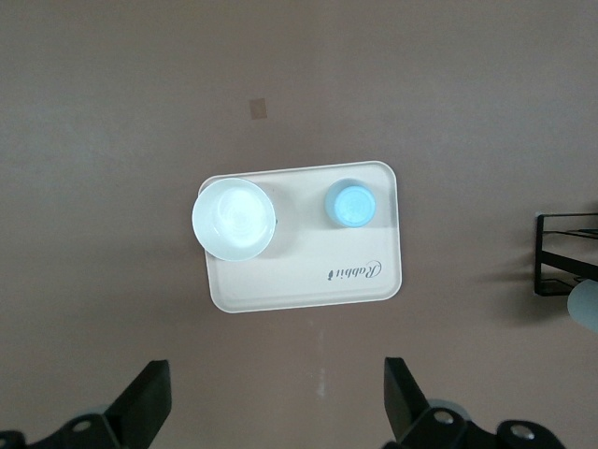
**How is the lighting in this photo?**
The lighting is soft and somewhat dim, with faint shadows.

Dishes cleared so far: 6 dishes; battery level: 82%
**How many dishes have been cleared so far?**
6 dishes have been cleared so far.

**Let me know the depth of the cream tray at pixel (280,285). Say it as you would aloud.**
Fifty-nine centimetres.

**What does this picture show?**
A pale rectangular tray holding a white bowl and a light blue cup sits on a brownish surface, with black gripper parts at the bottom edge and part of a black frame on the right.

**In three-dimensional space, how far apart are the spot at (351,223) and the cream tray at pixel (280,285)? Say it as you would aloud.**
Seventeen centimetres.

